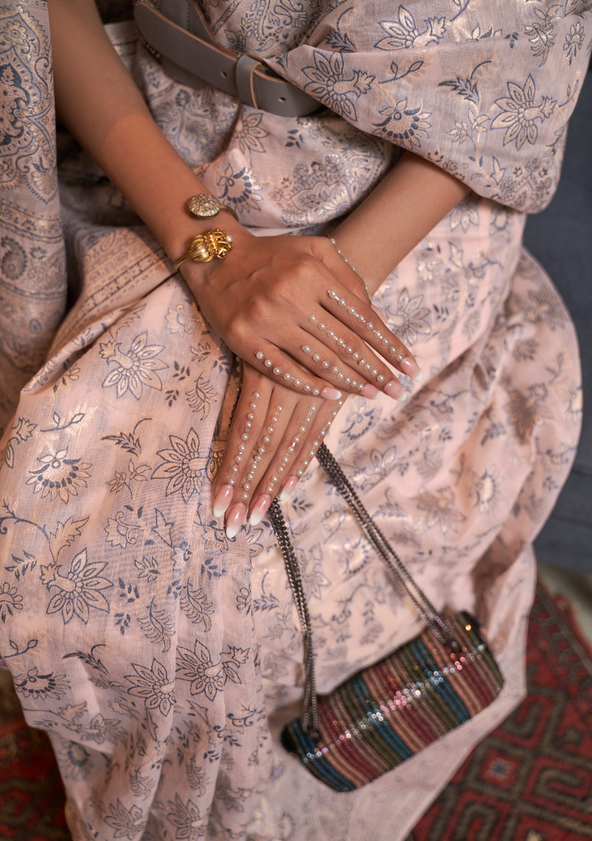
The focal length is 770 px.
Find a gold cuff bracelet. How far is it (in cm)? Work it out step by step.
Position in the image: (207, 247)
Edge pixels: (175, 262), (230, 236)
Size in pixels = sqrt((230 - 175)^2 + (262 - 236)^2) = 61 px
Actual size ≈ 4.0 cm
Distance = focal length * actual size / size in pixels = 770 * 4.0 / 61 = 50.5 cm
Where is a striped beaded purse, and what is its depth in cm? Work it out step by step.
Position in the image: (391, 684)
Edge pixels: (323, 444), (394, 767)
Size in pixels = sqrt((394 - 323)^2 + (767 - 444)^2) = 331 px
Actual size ≈ 24.4 cm
Distance = focal length * actual size / size in pixels = 770 * 24.4 / 331 = 56.8 cm
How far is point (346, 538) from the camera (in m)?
0.55
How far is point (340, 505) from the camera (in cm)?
54.4
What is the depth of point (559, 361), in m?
0.65
